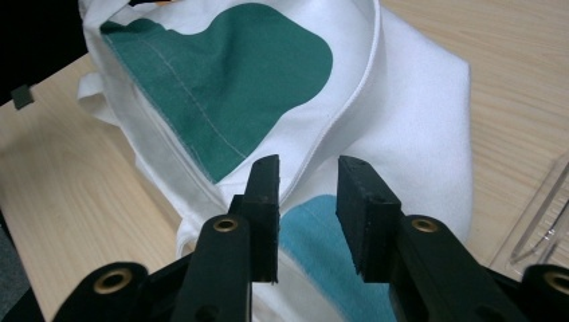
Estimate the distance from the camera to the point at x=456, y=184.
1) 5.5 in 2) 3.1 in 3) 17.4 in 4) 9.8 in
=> 1
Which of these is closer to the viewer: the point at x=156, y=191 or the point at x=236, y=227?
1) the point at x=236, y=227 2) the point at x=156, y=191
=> 1
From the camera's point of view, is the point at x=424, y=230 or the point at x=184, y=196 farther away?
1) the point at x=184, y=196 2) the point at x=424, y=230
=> 1
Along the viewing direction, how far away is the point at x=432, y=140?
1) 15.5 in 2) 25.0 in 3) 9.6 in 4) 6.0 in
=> 4
